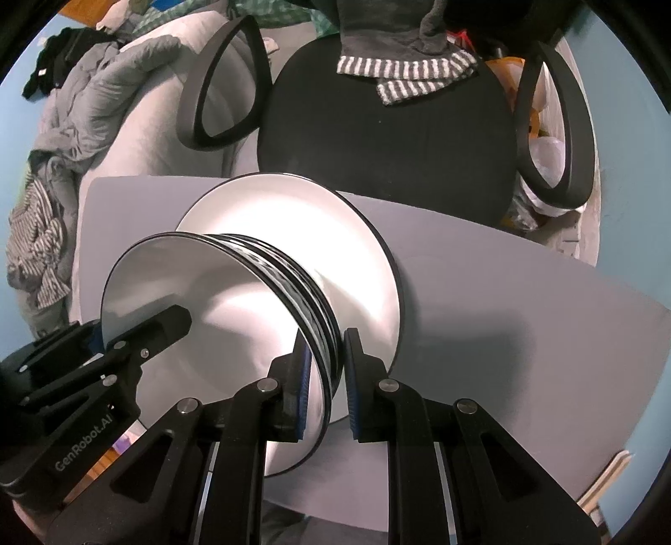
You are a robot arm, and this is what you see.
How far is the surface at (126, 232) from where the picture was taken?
237 mm
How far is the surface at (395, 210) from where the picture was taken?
171 mm
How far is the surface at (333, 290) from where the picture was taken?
136 mm
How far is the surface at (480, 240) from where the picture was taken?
159 mm
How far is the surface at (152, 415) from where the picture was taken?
97 mm
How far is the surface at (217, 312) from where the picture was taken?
129 mm
